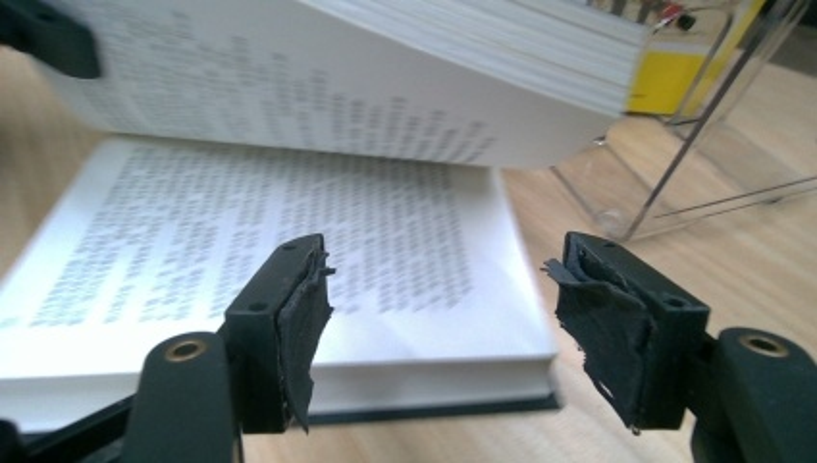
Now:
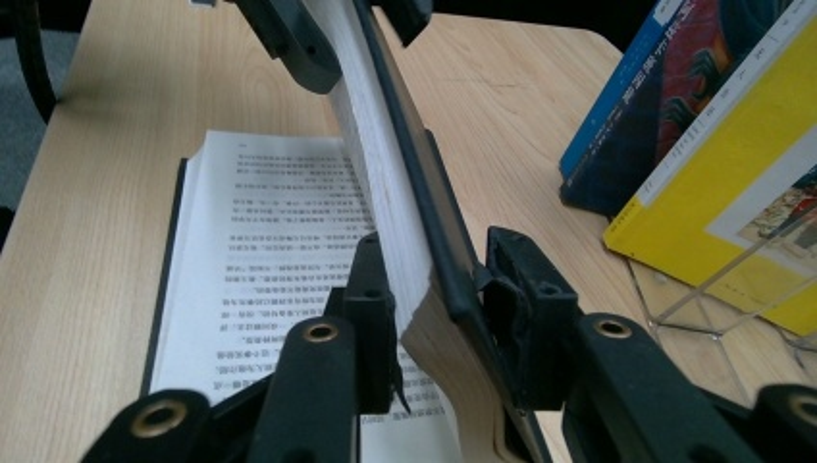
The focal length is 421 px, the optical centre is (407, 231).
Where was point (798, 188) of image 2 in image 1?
out of view
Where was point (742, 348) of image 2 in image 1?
[630, 144]
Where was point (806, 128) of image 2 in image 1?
out of view
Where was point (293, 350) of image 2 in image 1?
on the gripper
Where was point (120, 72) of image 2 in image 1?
out of view
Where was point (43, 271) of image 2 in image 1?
out of view
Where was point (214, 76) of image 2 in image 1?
[19, 89]
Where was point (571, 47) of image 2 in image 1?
out of view
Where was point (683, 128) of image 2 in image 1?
out of view
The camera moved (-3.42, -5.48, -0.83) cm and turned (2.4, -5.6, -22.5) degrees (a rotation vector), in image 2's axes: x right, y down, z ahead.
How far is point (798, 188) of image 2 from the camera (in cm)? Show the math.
In image 1: out of view, so can't triangulate
Depth ~ 22.4 cm
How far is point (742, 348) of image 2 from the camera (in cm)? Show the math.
In image 1: (630, 144)
Lens distortion: small
Corrected for the turn = (630, 144) rotated by (-2.4, 5.6, 22.5) degrees = (698, 262)
Disparity in y = 262 - 348 = -86 px
Pixels from centre = 262 - 231 = 31 px
Depth = (focal length * move down - pixels from centre * move ahead) / disparity = (421 * (-5.48) - 31 * (-0.83)) / (-86) = (-2307.08 - (-25.73)) / (-86) = -2281.35 / (-86) = 26.5 cm
